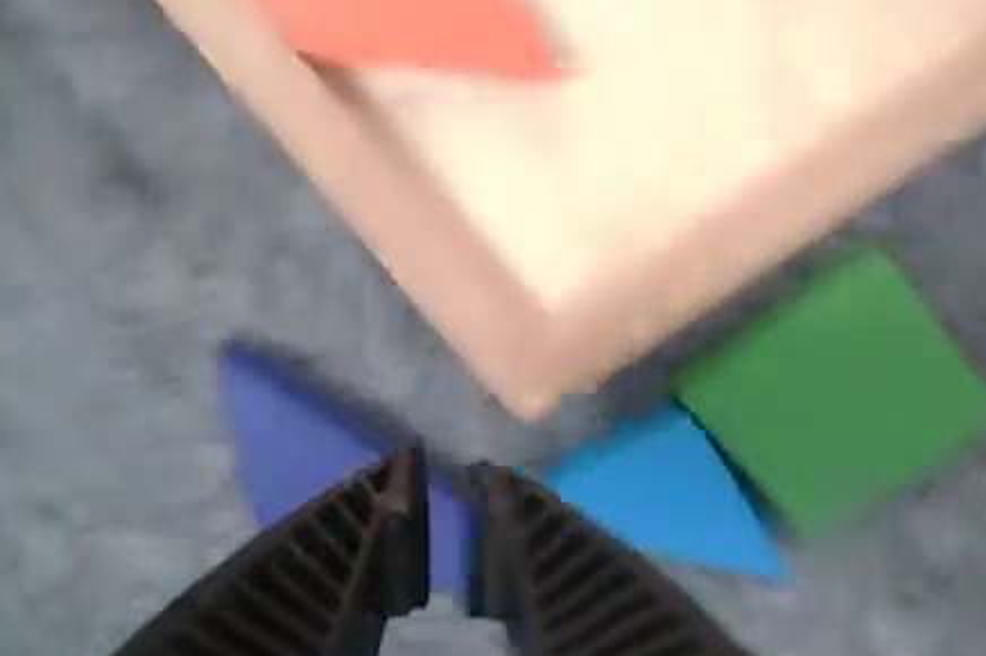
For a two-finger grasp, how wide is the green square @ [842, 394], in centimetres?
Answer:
4 centimetres
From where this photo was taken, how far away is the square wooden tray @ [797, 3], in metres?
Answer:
0.14 metres
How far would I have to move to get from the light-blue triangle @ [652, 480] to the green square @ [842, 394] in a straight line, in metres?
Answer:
0.03 metres
